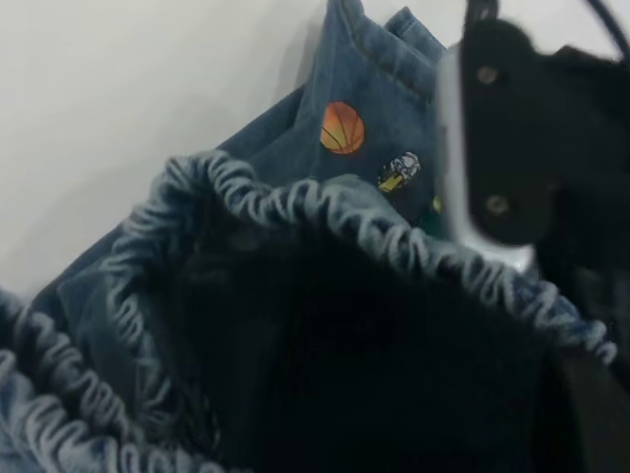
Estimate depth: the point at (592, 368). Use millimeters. The depth is 112 millimeters.
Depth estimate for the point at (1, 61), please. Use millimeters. Roughly 333 millimeters.
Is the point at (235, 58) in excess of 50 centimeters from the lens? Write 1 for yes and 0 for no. 0
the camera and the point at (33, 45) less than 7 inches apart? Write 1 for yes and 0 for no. 0
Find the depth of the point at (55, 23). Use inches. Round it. Approximately 14 inches.
